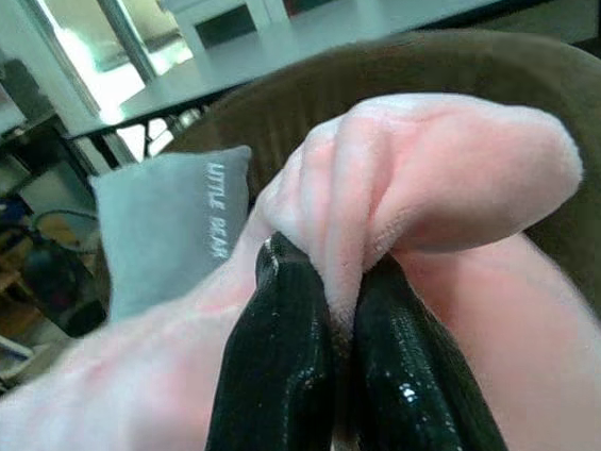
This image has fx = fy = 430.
real distance pixel column 259, row 274 to pixel column 268, row 145: 0.704 m
pixel column 147, row 254 depth from viewpoint: 0.590 m
pixel column 259, row 274 z-depth: 0.078 m
farther item, pixel column 268, row 145 vs pixel column 454, row 143: pixel column 268, row 145
